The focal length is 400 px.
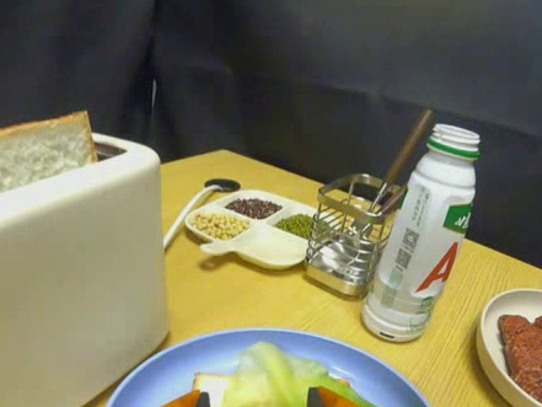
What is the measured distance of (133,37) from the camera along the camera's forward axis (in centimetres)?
81.4

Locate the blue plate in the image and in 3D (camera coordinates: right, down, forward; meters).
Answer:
[155, 383], at (-0.076, 0.135, 0.228)

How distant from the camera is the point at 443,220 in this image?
276 mm

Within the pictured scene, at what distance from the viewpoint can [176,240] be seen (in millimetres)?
451

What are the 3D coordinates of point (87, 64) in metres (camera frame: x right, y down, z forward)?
(-0.404, -0.363, 0.765)

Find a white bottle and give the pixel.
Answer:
(423, 241)

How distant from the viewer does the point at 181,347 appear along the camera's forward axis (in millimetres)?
249

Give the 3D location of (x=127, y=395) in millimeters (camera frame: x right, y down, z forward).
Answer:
(-89, 135, 206)

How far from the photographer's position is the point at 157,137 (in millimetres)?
968

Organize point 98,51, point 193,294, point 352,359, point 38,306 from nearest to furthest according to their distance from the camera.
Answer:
point 38,306 < point 352,359 < point 193,294 < point 98,51

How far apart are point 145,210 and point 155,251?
0.115 feet

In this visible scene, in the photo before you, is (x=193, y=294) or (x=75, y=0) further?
(x=75, y=0)

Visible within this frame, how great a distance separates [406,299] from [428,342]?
6.5 cm

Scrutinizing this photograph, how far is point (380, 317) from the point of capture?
0.32m

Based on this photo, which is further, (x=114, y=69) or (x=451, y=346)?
(x=114, y=69)

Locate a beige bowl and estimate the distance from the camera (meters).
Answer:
(493, 370), 0.253 meters

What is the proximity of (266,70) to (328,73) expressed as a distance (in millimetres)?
134

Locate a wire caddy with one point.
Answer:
(349, 235)

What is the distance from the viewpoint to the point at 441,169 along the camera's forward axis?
271mm

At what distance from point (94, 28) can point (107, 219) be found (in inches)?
30.43

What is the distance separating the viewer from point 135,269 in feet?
0.74
